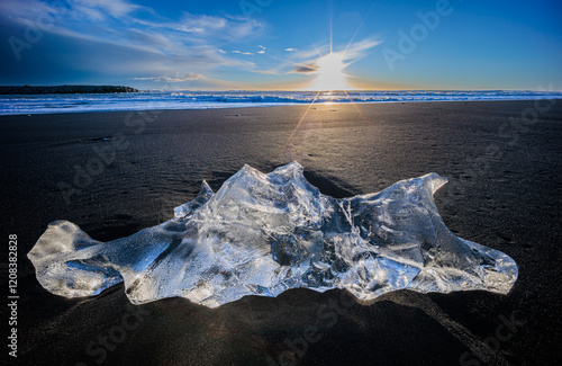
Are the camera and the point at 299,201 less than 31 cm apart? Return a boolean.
False
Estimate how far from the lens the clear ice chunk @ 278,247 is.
Around 56.9 cm.
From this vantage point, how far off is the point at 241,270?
Around 53.8 cm.
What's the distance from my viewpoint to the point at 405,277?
Around 53.5 cm.
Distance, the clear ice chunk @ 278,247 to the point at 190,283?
Around 16.8 cm.
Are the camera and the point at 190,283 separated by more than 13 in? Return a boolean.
True
